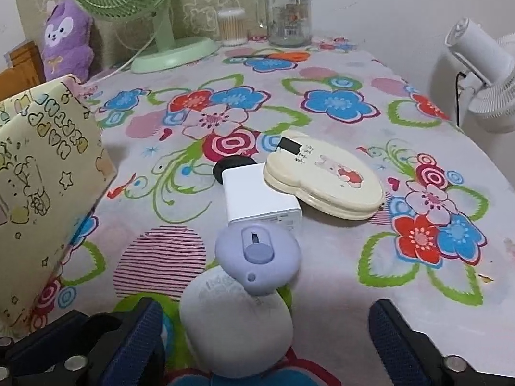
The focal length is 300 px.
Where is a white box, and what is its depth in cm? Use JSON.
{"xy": [260, 196], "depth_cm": 16.0}
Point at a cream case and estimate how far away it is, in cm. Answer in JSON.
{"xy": [325, 175], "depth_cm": 16.7}
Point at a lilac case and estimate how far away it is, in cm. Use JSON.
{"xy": [258, 254], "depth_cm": 12.4}
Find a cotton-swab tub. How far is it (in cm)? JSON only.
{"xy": [232, 26], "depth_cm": 48.1}
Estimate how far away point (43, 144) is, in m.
0.143
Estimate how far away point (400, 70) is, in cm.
63.5
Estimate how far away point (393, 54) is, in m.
0.602
